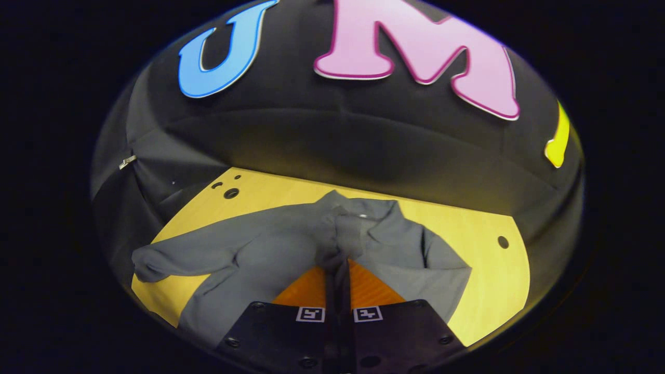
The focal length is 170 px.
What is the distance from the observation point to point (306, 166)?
0.432 m

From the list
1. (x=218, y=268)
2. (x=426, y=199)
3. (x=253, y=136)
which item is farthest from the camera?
(x=426, y=199)

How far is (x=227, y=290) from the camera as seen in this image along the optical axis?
202 mm

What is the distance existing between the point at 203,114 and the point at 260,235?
40.9 centimetres

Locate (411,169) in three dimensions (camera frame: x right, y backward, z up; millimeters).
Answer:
(176, -346, 57)

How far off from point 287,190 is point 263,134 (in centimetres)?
19.8

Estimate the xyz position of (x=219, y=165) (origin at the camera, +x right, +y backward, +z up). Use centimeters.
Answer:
(-45.1, -53.8, 11.4)

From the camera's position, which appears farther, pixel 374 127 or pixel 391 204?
pixel 391 204

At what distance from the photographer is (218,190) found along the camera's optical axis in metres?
0.462

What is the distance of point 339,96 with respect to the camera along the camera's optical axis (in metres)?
0.237

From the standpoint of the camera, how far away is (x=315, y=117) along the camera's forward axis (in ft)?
0.938

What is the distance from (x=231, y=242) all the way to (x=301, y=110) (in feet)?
1.107

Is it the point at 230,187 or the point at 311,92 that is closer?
the point at 311,92

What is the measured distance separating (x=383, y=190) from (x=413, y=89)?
310 millimetres

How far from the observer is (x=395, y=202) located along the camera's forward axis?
402 millimetres

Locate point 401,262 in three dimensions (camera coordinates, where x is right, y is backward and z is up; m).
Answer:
(0.129, -0.273, -0.154)

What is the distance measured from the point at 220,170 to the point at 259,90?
456 millimetres

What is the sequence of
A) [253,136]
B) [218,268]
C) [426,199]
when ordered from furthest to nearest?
[426,199] → [253,136] → [218,268]

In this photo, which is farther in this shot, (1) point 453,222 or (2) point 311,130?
(1) point 453,222

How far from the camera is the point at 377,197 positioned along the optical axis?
44.7 centimetres

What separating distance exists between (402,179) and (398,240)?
6.56 inches

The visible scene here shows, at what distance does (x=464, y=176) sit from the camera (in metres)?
0.311

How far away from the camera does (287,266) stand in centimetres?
26.2
